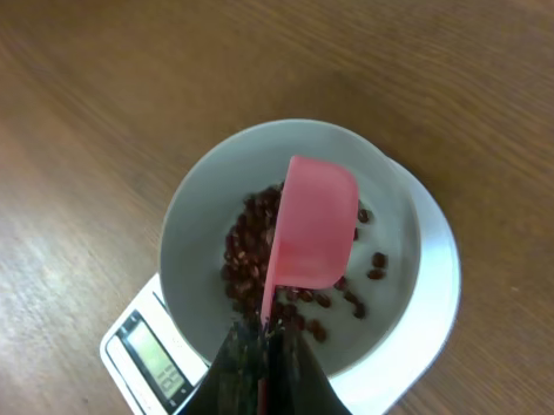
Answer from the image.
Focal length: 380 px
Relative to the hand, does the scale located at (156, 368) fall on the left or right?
That's left.

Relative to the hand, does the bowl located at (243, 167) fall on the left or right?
That's left.

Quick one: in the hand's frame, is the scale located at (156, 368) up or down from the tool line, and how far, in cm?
Shift 12.4 cm down.

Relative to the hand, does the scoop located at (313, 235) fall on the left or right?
That's right.

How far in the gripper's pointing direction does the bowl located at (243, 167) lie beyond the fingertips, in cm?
12.4 cm or so.

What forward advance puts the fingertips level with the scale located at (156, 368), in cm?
10.2 cm.

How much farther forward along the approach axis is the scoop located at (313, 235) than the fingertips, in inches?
Roughly 1.0 in.

